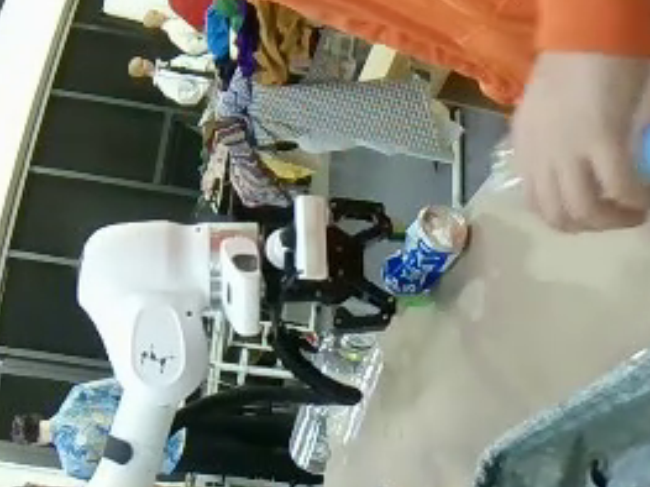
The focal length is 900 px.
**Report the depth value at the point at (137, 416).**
858 mm.

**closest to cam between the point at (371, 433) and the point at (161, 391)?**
The point at (161, 391).

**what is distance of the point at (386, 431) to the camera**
1016 mm.

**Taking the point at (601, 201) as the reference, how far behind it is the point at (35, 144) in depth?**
6210 mm.

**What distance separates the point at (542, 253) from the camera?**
675 mm.

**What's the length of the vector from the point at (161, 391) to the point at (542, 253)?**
391 mm.

